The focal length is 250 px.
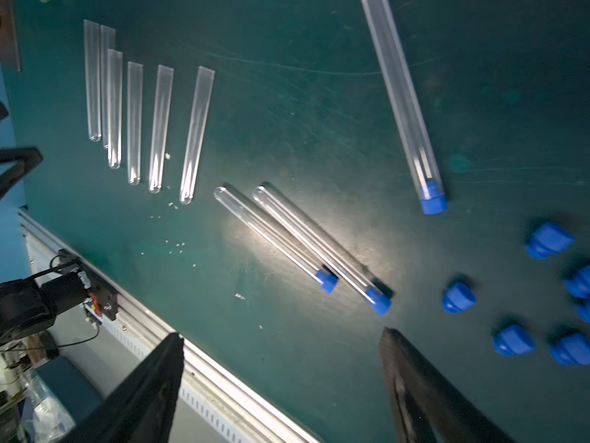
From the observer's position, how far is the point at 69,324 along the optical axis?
1.971ft

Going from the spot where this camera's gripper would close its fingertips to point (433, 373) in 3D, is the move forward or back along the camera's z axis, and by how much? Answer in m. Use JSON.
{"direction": "back", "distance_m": 0.019}

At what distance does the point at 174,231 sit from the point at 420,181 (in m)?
0.30

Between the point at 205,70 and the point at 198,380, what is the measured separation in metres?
0.42

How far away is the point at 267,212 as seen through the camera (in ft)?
0.86

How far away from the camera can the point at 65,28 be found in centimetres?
33.1

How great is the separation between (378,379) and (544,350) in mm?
128

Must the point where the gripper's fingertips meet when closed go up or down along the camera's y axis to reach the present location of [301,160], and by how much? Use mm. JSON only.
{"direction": "up", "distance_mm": 100}

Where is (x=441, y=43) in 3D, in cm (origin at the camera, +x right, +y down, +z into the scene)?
(9.8, -11.2, 16.9)

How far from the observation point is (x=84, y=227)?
1.471ft

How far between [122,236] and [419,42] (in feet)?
1.51

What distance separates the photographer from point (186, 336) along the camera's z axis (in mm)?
388

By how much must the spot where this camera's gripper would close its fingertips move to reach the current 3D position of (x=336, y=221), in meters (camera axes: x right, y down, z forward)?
(0.044, -0.046, 0.135)

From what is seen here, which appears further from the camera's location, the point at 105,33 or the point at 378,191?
the point at 105,33

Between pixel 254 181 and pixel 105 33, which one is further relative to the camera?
pixel 105 33

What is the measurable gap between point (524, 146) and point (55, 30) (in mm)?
593

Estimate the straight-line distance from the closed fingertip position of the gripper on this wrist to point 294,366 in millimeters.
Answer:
235

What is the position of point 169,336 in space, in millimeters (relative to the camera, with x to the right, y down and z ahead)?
(-50, 41, 96)

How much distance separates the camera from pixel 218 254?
309mm

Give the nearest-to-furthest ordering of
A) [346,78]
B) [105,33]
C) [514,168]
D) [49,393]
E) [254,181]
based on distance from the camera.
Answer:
[514,168] → [346,78] → [254,181] → [105,33] → [49,393]

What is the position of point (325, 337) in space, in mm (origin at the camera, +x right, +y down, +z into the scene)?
(31, 113, 273)

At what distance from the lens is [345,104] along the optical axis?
20.3 centimetres

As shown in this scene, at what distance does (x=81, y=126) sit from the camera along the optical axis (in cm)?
37.3

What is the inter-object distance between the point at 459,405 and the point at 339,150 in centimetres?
17.7

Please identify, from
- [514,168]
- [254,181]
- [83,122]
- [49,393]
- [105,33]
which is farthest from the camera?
[49,393]

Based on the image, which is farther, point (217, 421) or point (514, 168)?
point (217, 421)

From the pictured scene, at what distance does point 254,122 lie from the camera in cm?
24.0
